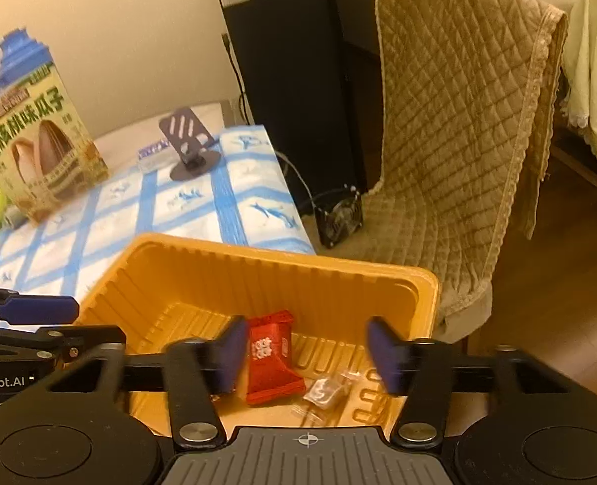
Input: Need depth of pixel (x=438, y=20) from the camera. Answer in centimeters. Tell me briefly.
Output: Pixel (x=438, y=20) appears at a camera distance of 53.8 centimeters.
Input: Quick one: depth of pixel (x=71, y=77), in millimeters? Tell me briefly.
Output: In camera coordinates, pixel (x=71, y=77) has a depth of 1020 millimeters.
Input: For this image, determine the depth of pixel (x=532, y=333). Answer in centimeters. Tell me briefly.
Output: From where the picture was taken, pixel (x=532, y=333) is about 97.4 centimeters away.
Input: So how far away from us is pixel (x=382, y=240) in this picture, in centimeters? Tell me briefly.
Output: The z-distance from the camera to pixel (x=382, y=240) is 83.0 centimeters.
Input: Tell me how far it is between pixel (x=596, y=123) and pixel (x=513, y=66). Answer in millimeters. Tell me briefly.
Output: The segment joining pixel (x=596, y=123) and pixel (x=513, y=66) has a length of 1174 millimeters.
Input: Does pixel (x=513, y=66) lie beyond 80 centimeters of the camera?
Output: Nope
